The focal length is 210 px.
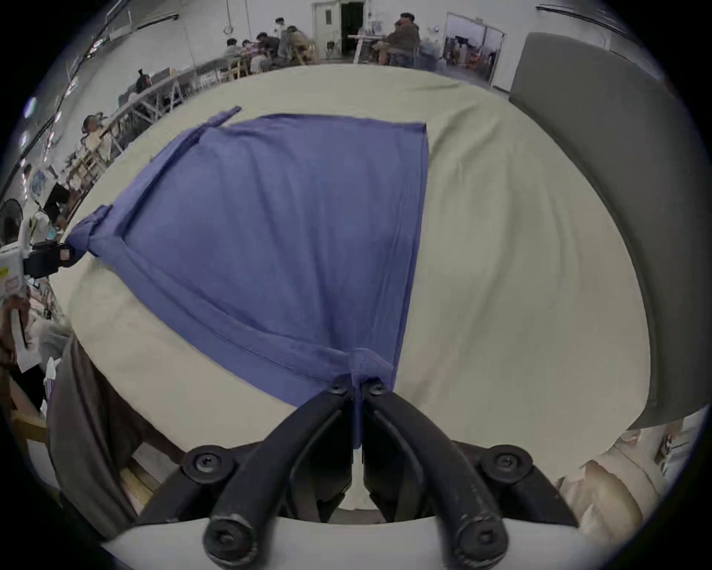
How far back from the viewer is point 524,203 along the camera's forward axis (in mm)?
210

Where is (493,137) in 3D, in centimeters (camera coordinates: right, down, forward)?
(27.2, -29.2, 29.2)

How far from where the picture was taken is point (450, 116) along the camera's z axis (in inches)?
12.56

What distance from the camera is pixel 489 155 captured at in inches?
9.97

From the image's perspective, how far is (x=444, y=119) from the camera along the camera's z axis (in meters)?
0.304

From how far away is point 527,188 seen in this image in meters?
0.224

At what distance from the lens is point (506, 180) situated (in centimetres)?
22.7

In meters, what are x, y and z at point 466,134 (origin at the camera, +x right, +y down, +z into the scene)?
(0.199, -0.271, 0.282)

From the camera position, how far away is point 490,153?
0.256 metres

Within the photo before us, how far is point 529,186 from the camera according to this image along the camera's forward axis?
227mm

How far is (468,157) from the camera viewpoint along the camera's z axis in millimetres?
242

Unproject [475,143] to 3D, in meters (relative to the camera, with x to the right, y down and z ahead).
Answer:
(0.204, -0.241, 0.268)
